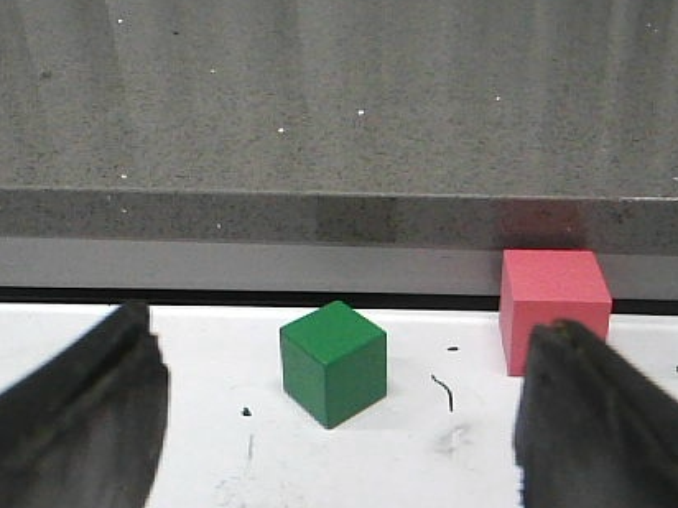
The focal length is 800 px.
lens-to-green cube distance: 18 inches
